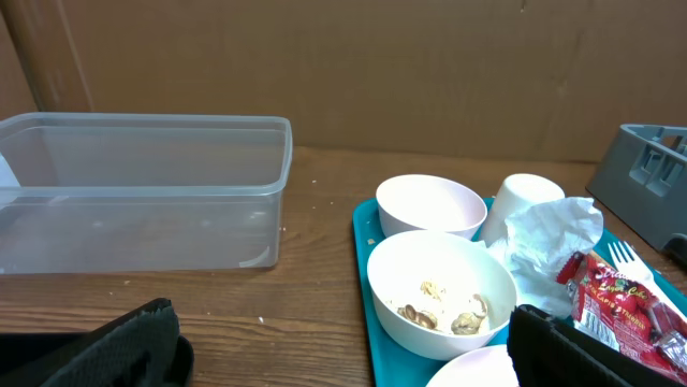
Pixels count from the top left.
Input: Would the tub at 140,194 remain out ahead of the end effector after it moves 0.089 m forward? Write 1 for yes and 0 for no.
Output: 1
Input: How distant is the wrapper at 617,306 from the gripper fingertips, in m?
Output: 0.275 m
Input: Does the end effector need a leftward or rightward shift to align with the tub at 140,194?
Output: Left
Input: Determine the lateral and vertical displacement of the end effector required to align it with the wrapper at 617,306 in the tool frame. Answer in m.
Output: Right by 0.210 m; down by 0.121 m
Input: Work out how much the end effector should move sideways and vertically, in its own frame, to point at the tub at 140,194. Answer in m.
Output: Left by 0.163 m; down by 0.049 m
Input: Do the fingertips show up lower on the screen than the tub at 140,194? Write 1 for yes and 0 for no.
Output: 1
